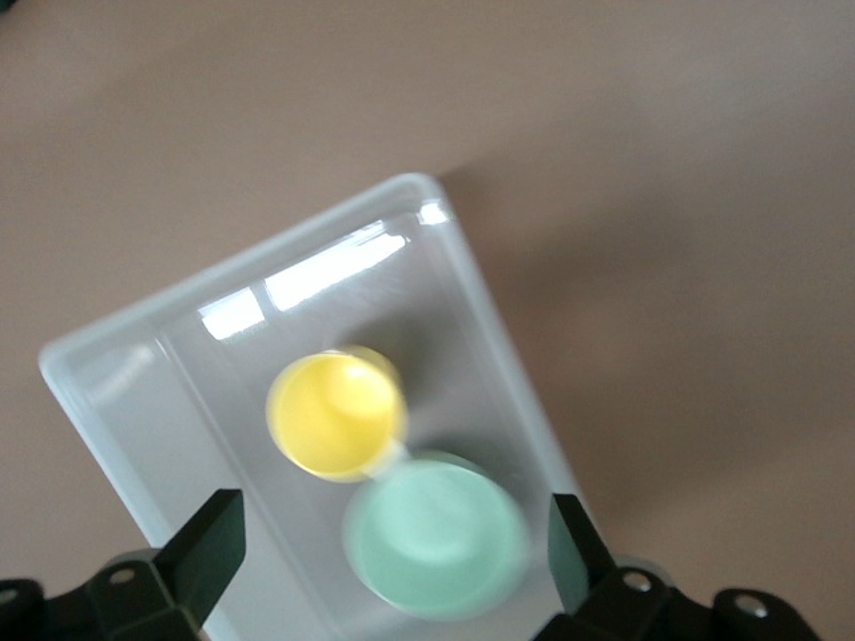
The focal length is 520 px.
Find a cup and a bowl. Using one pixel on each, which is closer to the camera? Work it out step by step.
Cup: at (335, 413), depth: about 35.9 cm
Bowl: at (434, 536), depth: about 41.8 cm
Comparison: 35.9 < 41.8
Closer: cup
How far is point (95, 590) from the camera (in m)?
0.10
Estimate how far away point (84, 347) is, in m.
0.30
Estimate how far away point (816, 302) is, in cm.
38.0
